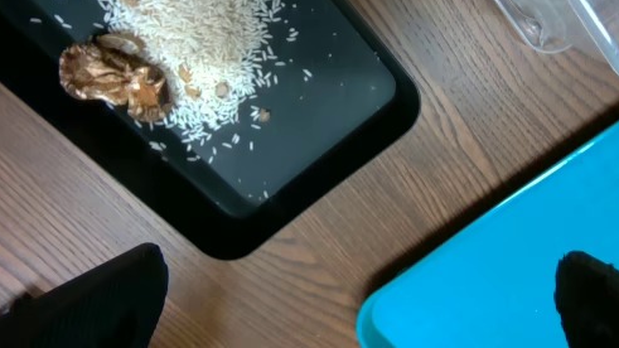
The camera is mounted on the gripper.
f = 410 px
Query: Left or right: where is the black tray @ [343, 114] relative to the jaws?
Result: left
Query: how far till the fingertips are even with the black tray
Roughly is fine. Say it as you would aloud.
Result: one hundred ninety-seven millimetres
